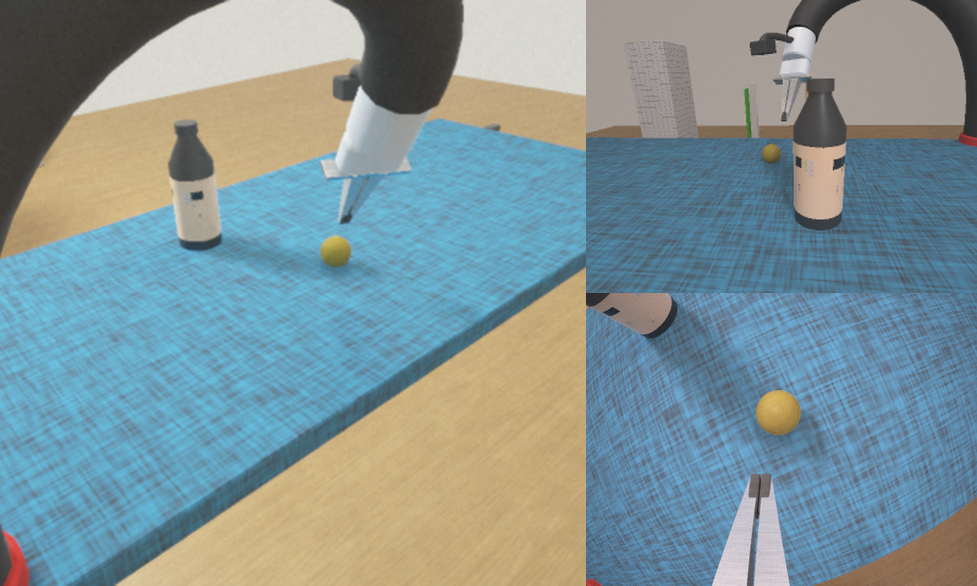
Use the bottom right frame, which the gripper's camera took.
sensor-to-ball at (778, 412) distance:
0.170 m.
measured distance the bottle at (631, 305) to the ball at (778, 412):
0.180 m.
the bottle at (631, 305) depth (from camera):
0.144 m.
distance camera to pixel (655, 546):
0.231 m.
pixel (881, 413) camera distance:
0.202 m.
camera depth of pixel (902, 387):
0.199 m.
depth of pixel (789, 485):
0.213 m.
camera-to-pixel (949, 378) distance:
0.193 m.
